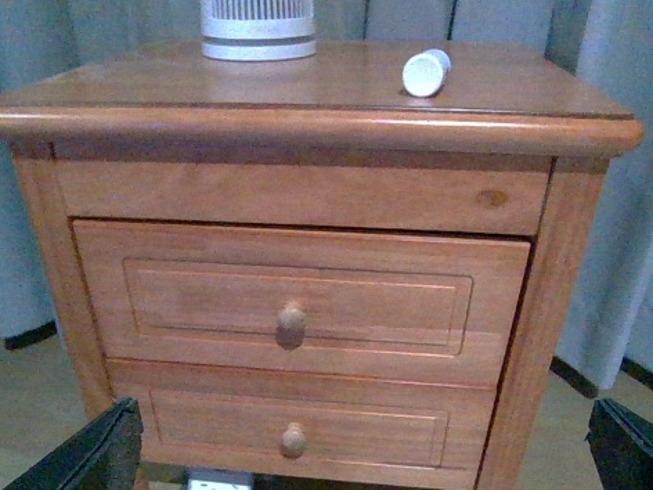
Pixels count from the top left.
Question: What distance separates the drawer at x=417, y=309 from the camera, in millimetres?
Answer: About 467 millimetres

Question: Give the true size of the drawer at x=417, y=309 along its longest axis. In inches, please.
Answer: About 14.6 inches

